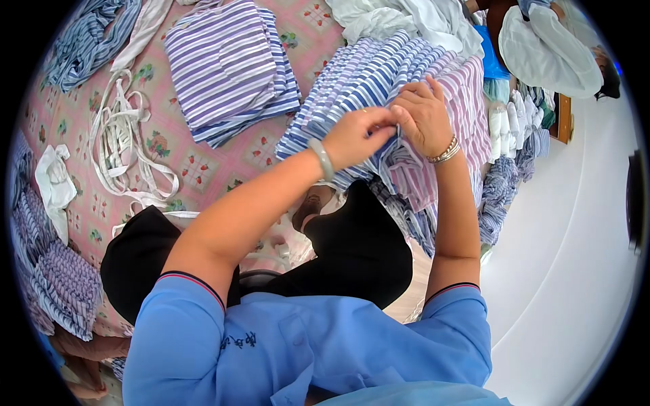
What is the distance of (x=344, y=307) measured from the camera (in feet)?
0.791

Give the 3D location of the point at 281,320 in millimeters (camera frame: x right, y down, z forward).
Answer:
(-54, 136, 209)

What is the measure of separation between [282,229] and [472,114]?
0.651m

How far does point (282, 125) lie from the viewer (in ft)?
1.799

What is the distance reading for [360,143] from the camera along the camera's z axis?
0.266 m

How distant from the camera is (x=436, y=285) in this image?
284mm

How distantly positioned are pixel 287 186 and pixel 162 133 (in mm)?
454

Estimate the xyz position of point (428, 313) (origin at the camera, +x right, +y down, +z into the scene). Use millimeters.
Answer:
(149, 163, 248)

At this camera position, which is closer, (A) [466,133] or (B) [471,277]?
(B) [471,277]

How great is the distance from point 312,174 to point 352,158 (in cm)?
5.8

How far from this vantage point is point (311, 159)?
27.0 centimetres

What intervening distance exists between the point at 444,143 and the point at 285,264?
588mm

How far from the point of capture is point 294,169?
0.263 m

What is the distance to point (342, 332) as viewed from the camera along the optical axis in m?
0.193

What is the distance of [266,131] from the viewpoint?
1.760 feet

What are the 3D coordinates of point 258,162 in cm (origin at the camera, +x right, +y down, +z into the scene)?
(-19.8, -11.8, 56.4)

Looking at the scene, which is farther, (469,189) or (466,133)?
(466,133)

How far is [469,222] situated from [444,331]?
17.3 centimetres

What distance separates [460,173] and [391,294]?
0.793ft

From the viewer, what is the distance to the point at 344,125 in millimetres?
269
